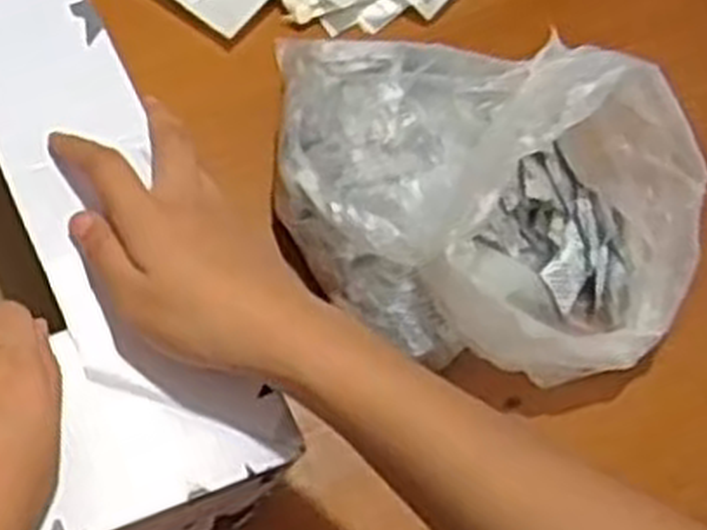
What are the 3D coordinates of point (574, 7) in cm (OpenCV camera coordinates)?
(13.8, -16.6, 72.8)

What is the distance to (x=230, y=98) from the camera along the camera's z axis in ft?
2.159

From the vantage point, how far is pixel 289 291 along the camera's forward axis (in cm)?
43.4

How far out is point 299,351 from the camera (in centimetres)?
41.4

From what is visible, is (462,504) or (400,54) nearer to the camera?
(462,504)

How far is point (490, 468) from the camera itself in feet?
1.316

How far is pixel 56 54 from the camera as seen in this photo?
0.511 meters

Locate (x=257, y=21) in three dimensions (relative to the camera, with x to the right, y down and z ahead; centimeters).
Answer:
(-5.9, -15.1, 66.9)

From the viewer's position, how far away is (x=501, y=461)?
402mm

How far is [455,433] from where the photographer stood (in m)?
0.408

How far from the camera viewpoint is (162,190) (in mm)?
478

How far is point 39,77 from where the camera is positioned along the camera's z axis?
509 mm

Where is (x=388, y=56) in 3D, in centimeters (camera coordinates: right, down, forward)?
(1.8, -11.6, 61.5)

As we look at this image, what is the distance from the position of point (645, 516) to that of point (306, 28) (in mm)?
388

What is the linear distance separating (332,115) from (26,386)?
24.3cm

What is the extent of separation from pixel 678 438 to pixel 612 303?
0.250ft

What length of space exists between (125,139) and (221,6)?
190mm

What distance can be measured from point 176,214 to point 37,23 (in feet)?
0.458

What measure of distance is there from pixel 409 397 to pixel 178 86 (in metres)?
0.317
